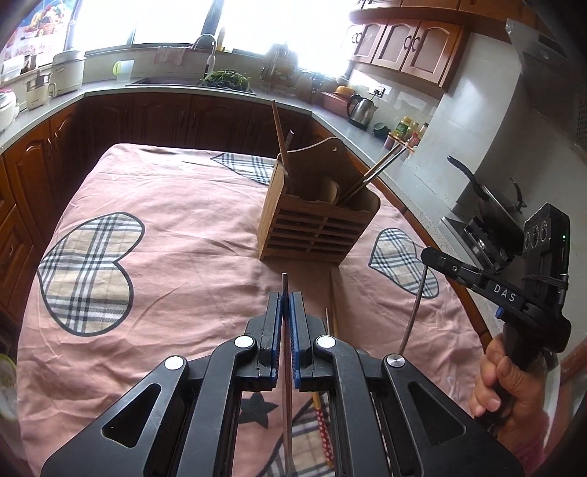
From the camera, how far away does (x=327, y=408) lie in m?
0.199

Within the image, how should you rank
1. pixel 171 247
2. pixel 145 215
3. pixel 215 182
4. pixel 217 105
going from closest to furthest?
pixel 171 247, pixel 145 215, pixel 215 182, pixel 217 105

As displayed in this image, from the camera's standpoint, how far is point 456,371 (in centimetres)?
25.9

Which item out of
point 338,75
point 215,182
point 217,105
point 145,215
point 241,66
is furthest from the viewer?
point 338,75

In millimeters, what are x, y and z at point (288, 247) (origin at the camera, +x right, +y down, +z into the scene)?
(9, 10, 326)

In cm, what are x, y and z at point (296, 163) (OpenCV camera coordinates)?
(1.9, -10.4, 29.5)

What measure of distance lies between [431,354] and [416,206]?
0.455 meters

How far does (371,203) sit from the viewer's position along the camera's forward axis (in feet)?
1.006

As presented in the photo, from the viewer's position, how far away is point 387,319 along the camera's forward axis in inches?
12.49

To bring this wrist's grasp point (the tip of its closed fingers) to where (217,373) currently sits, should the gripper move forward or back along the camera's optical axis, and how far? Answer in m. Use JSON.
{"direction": "back", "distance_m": 0.071}

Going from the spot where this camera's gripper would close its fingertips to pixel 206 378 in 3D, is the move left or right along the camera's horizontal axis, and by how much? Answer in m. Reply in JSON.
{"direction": "left", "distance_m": 0.023}

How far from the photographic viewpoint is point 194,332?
0.725ft

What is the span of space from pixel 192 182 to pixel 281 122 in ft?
3.330

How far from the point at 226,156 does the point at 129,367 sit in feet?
1.668

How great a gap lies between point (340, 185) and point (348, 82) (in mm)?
1962

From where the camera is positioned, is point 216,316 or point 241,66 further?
point 241,66

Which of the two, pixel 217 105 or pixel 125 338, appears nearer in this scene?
pixel 125 338

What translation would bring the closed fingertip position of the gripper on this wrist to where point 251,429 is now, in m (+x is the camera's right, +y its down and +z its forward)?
(-0.030, 0.149, 0.032)

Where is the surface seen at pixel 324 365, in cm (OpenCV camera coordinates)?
(1.5, 4.4, 7.0)

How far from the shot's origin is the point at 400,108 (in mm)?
1182

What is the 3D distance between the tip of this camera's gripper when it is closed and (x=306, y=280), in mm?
203

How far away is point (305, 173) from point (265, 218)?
0.085 meters

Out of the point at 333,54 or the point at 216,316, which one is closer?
the point at 216,316

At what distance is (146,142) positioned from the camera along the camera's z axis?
3.518 ft

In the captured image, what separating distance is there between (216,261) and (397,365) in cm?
27.5

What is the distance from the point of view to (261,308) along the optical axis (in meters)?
0.273

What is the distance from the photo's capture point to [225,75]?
1.138 metres
